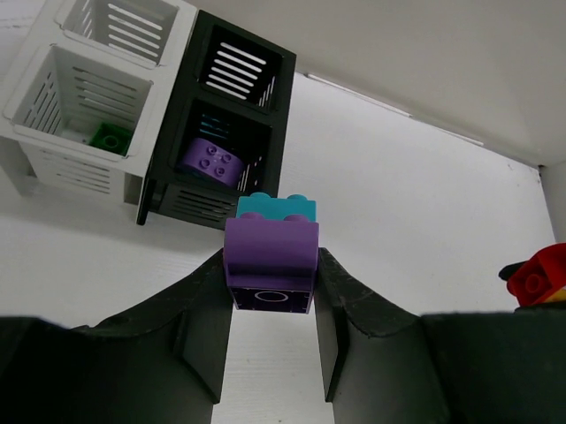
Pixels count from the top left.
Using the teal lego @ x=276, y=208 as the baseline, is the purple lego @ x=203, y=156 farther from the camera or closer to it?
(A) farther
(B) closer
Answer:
(A) farther
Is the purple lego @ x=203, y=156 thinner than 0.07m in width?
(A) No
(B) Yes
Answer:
(B) Yes
